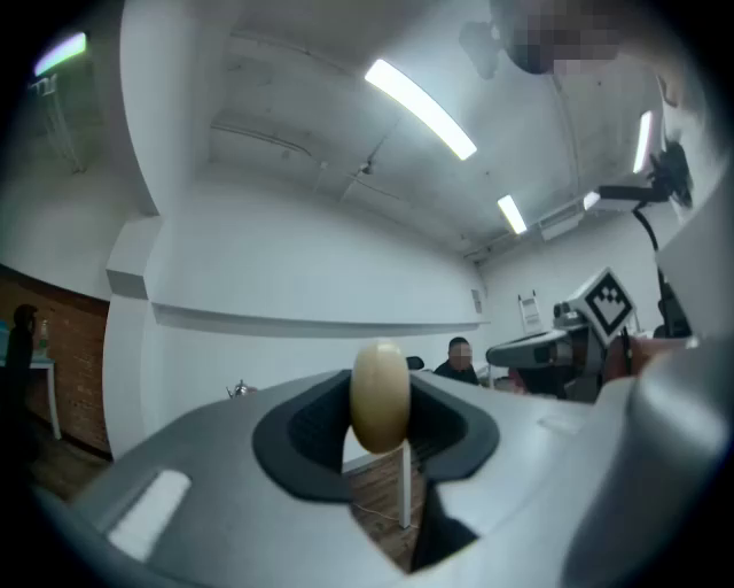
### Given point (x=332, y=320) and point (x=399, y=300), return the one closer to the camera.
Point (x=332, y=320)

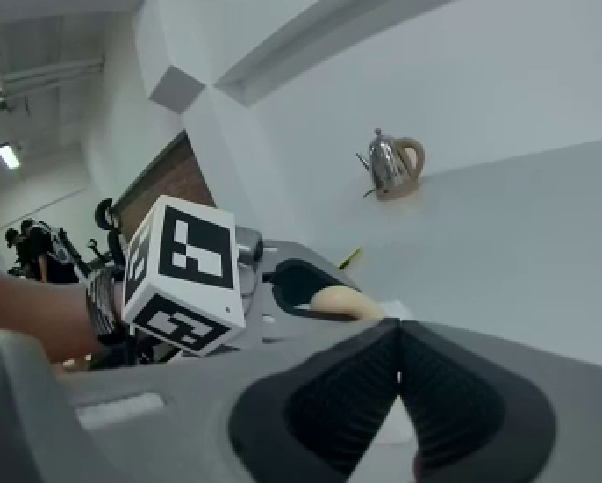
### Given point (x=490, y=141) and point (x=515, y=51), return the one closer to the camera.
Point (x=515, y=51)

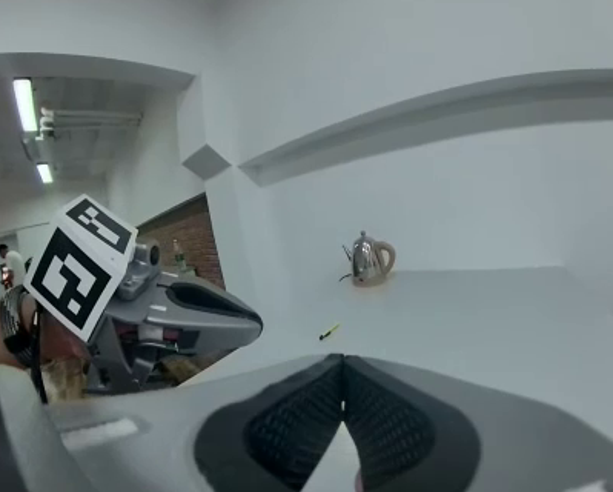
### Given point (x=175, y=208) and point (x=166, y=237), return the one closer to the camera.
Point (x=175, y=208)

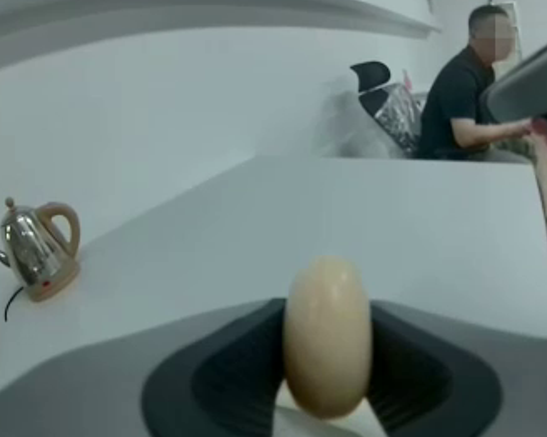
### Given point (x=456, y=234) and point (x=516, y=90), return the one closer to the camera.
Point (x=516, y=90)

